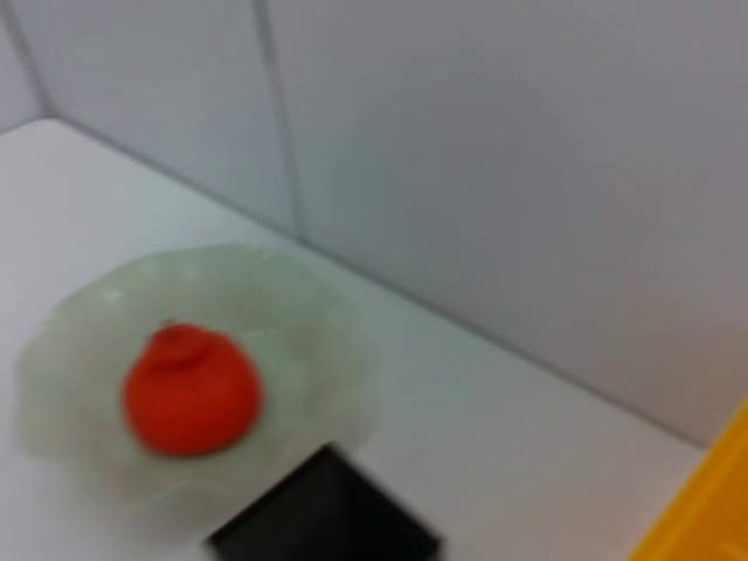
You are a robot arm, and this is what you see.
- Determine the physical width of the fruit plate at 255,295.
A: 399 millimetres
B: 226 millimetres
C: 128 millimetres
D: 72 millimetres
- B
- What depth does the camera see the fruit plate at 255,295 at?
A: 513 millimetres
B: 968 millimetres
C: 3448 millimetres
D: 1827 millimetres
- A
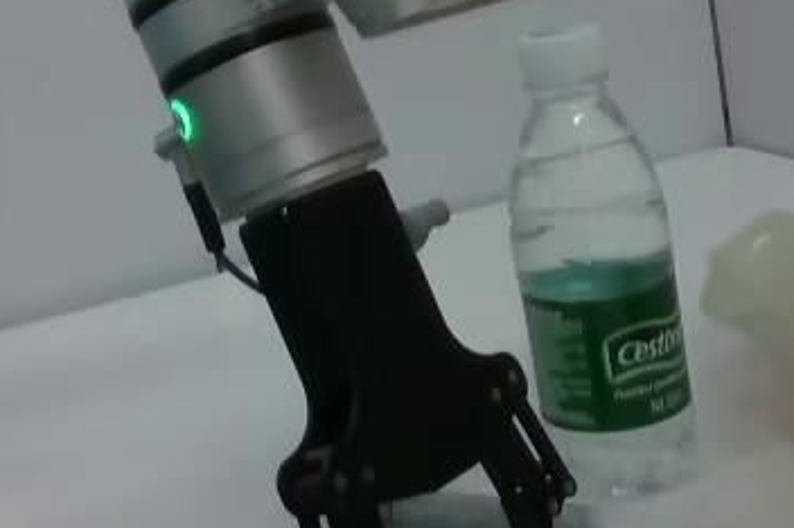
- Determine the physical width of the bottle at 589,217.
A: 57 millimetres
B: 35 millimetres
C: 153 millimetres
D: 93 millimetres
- A
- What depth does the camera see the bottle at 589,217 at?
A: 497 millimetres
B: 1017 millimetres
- A
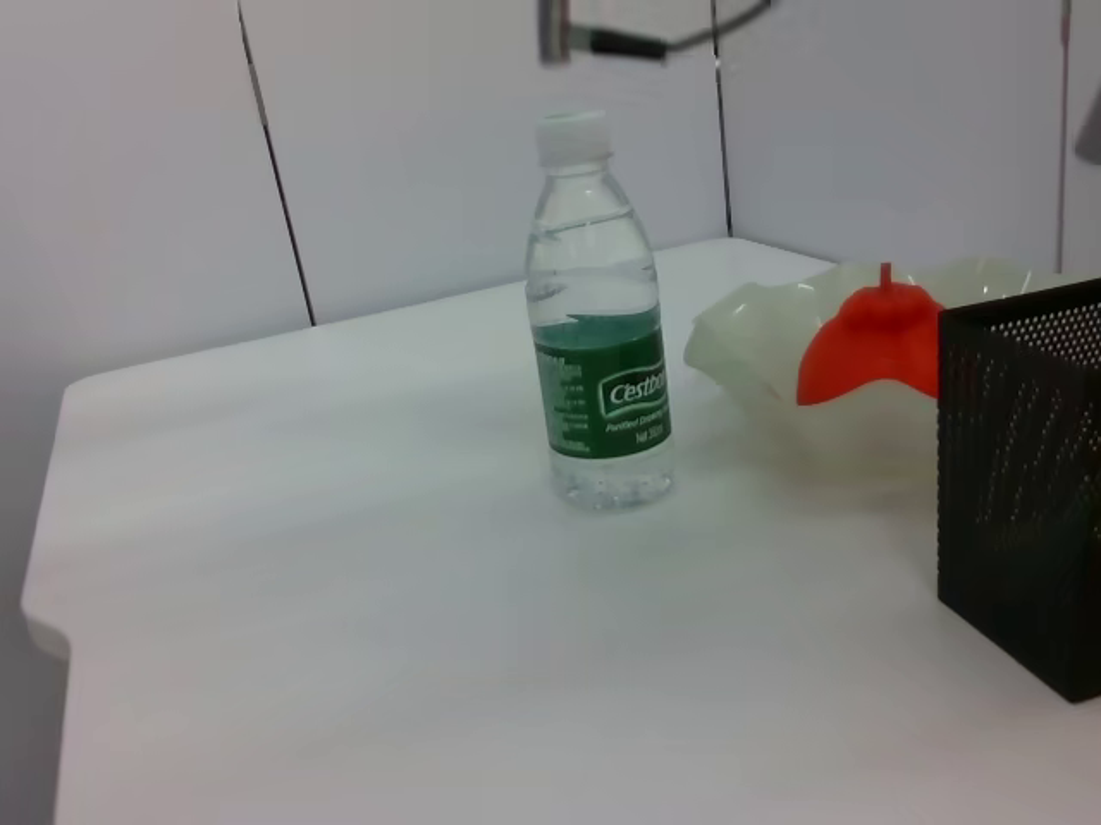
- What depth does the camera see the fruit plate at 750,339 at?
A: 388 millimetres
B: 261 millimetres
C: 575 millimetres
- C
